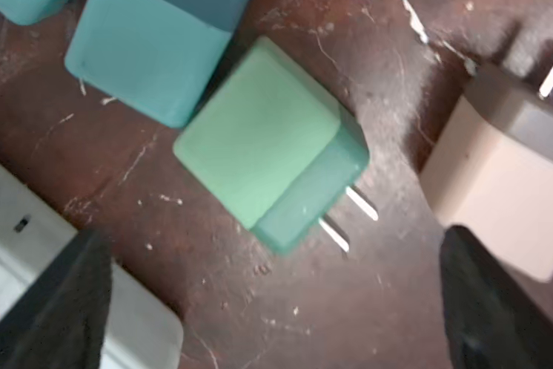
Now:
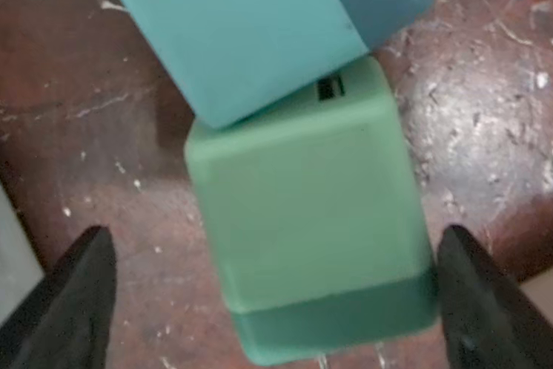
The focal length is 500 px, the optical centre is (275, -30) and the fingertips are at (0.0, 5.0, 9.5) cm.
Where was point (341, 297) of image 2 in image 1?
[302, 178]
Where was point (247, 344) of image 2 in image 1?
[273, 243]
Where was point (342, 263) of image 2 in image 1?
[290, 158]
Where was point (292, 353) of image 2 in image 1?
[300, 229]
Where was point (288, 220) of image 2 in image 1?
[246, 152]
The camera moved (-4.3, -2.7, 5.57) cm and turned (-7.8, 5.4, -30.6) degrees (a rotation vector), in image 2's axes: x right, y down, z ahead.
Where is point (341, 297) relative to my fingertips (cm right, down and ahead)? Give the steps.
In image 1: (302, 178)
Lens distortion: small
Without the rotation = (302, 178) rotated by (7.8, -5.4, 30.6) degrees = (168, 80)
Disparity in y = 80 − 297 = -217 px
Pixels from centre = 80 − (-30) = 110 px
Depth = (focal length × move down − pixels from centre × move ahead) ÷ disparity = (500 × (-2.7) − 110 × 5.57) ÷ (-217) = (-1350 − 612.7) ÷ (-217) = -1962.7 ÷ (-217) = 9.0 cm
Right of the camera ≈ 1.2 cm
Down from the camera ≈ 5.5 cm
Offset = (right, down, depth) − fingertips = (1.2, 5.5, 9.0) − (0.0, 5.0, 9.5) = (1.2, 0.5, -0.5) cm
Between the fingers? yes
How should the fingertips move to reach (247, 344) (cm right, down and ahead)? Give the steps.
In image 1: (273, 243)
Lens distortion: small
Without the rotation = (273, 243) rotated by (7.8, -5.4, 30.6) degrees = (113, 118)
Disparity in y = 118 − 344 = -226 px
Pixels from centre = 118 − (-30) = 148 px
Depth = (focal length × move down − pixels from centre × move ahead) ÷ disparity = (500 × (-2.7) − 148 × 5.57) ÷ (-226) = (-1350 − 824.36) ÷ (-226) = -2174.36 ÷ (-226) = 9.6 cm
Right of the camera ≈ -0.5 cm
Down from the camera ≈ 6.7 cm
Offset = (right, down, depth) − fingertips = (-0.5, 6.7, 9.6) − (0.0, 5.0, 9.5) = (-0.5, 1.7, 0.1) cm
Between the fingers? maybe
